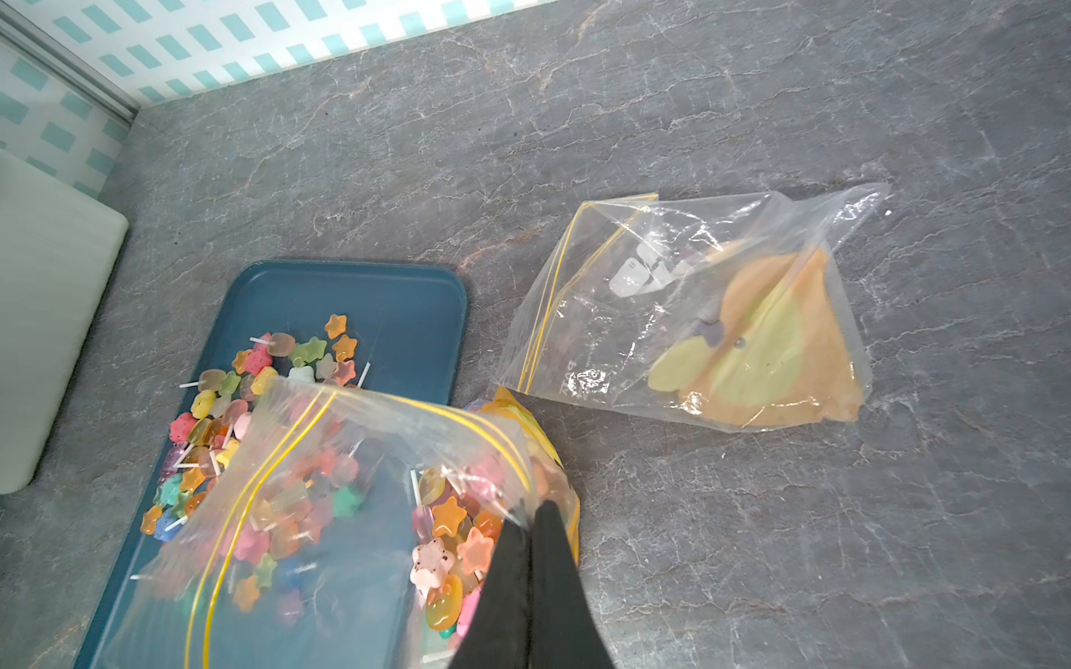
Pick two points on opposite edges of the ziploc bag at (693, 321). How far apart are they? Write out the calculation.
Actual span ≈ 16.3 cm
Edge pixels: (688, 200), (699, 424)
Apparent span = √((699 − 688)² + (424 − 200)²) = 224 px
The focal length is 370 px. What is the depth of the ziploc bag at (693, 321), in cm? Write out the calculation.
Distance = focal length × actual span / apparent span = 370 × 16.3 / 224 = 26.9 cm
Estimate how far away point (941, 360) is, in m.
0.226
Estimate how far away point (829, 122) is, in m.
0.293
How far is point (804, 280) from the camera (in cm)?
24.4
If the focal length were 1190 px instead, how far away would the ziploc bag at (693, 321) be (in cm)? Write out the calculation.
Distance = focal length × actual span / apparent span = 1190 × 16.3 / 224 = 86.6 cm
